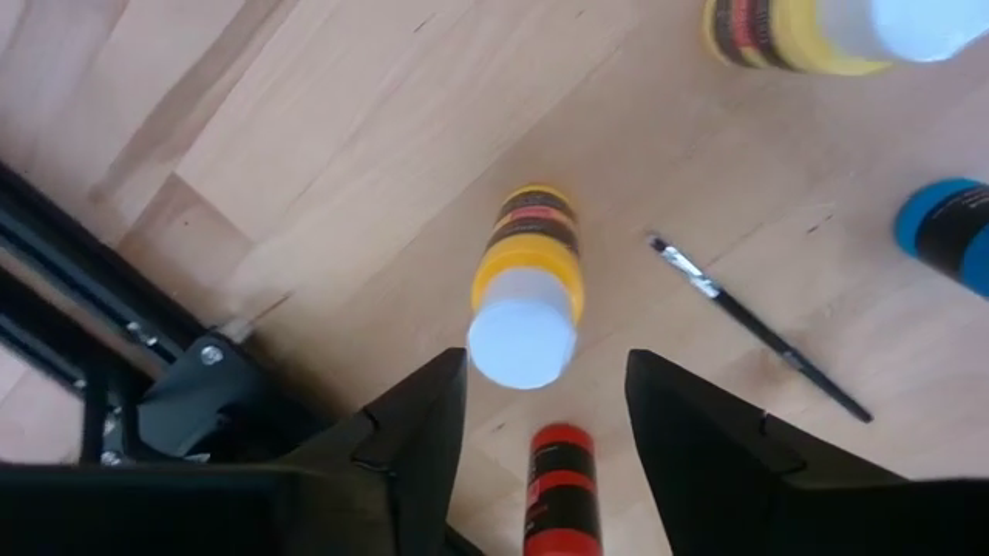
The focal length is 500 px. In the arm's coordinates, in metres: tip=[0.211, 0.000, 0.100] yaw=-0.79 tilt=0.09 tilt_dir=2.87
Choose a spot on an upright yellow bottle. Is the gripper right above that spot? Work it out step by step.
Upright yellow bottle: pixel (527, 271)
Spot straight below the gripper: (545, 335)
Offset right in the picture ≈ -0.005 m
Offset up in the picture ≈ 0.011 m
Picture right, in the arm's axes = (cos(yaw), sin(yaw)) = (cos(-0.79), sin(-0.79)) = (0.704, -0.710)
Picture up, in the arm's axes = (-sin(yaw), cos(yaw)) = (0.710, 0.704)
Move = offset right × picture right + offset up × picture up = -0.005 × (0.704, -0.710) + 0.011 × (0.710, 0.704) = (0.004, 0.011) m
Target = tip + move = (0.211, 0.000) + (0.004, 0.011) = (0.215, 0.011) m
Distance to move = √(0.004² + 0.011²) = 0.012 m
Lined up (within 0.02 m)? 0.012 < 0.02, so yes
